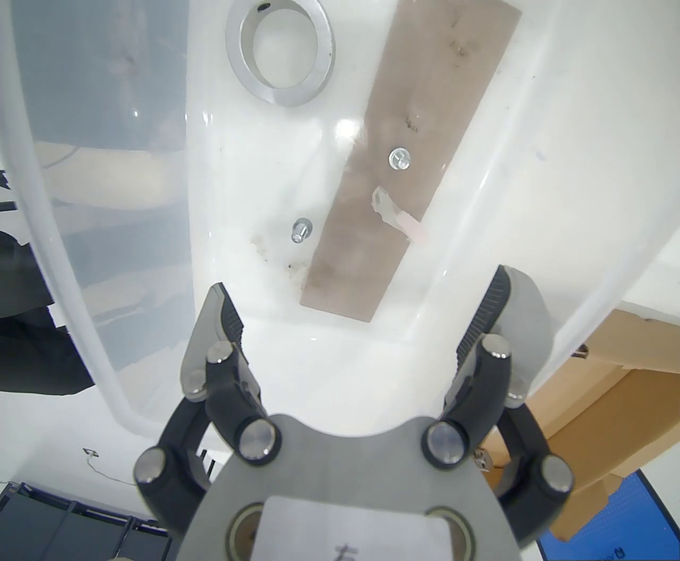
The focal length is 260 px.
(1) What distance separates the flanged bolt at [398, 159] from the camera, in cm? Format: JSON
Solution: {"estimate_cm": 15.0}
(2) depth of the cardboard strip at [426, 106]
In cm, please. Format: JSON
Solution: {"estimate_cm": 13.7}
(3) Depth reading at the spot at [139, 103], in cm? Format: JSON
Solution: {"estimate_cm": 12.1}
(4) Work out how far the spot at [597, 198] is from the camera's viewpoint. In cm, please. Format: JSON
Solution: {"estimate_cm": 16.6}
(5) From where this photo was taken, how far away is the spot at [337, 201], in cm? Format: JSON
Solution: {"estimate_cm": 16.5}
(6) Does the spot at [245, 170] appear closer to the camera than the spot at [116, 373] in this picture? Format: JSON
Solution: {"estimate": false}
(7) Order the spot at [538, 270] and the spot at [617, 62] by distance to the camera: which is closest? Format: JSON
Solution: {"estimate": "spot at [617, 62]"}
